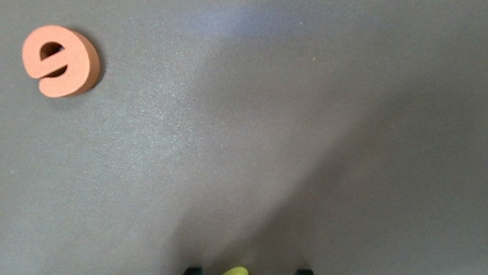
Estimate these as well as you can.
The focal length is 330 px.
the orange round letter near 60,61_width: 2.8 centimetres
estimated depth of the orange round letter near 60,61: 12.7 centimetres
